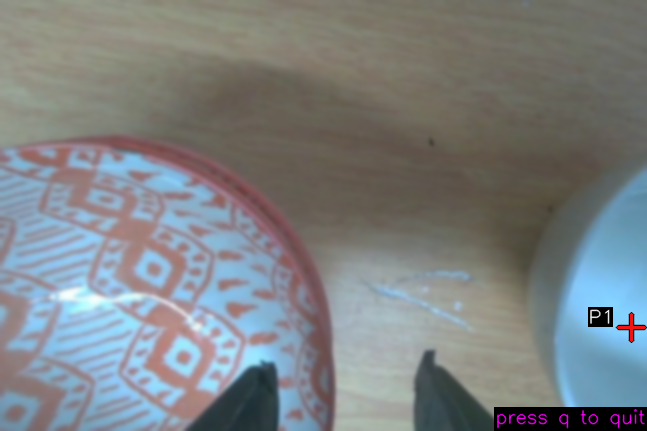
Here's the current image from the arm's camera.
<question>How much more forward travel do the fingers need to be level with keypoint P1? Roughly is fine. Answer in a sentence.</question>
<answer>The approach depth from the fingertips to keypoint P1 is about 8 centimeters.</answer>
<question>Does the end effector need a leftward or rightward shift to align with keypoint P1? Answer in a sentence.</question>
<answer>The lateral correction needed for keypoint P1 is to the right.</answer>
